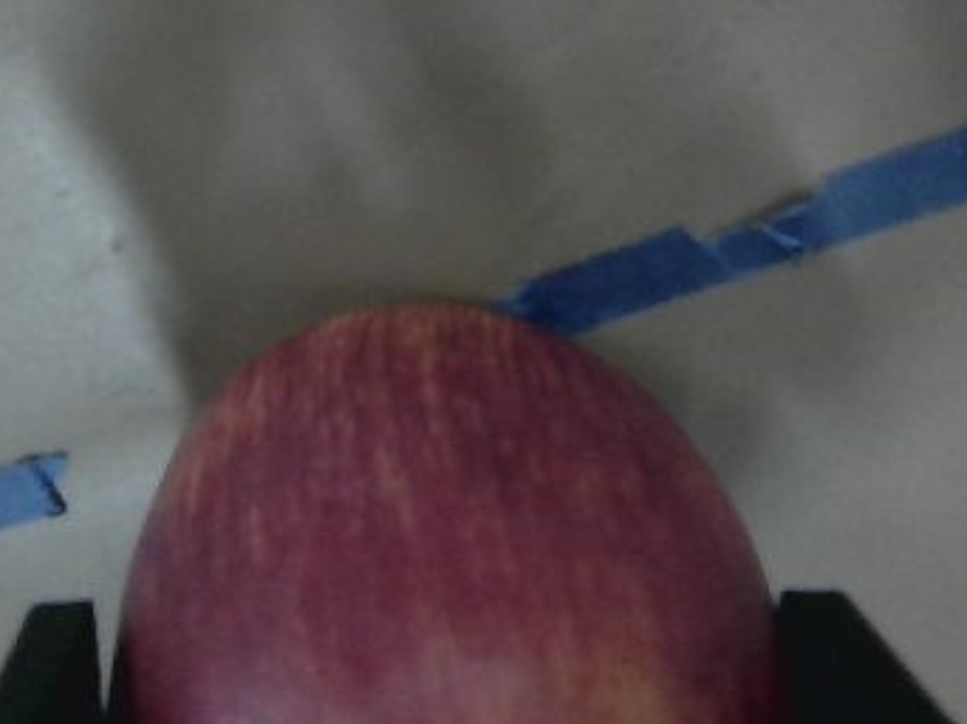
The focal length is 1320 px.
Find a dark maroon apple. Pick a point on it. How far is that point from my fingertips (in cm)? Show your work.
Where the fingertips would meet: pixel (430, 643), depth ~ 16.0 cm
Dark maroon apple: pixel (450, 592), depth ~ 11.9 cm
Forward = object depth - fingertip depth = 11.9 - 16.0 = -4.1 cm
Right of the fingertips ~ -0.1 cm
Down from the fingertips ~ -1.9 cm
Total distance = sqrt(forward**2 + right**2 + down**2) = sqrt((-4.1)**2 + (-0.1)**2 + (-1.9)**2) = 4.5 cm
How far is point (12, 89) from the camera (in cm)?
15.1
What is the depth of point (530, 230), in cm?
15.5
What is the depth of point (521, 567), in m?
0.121
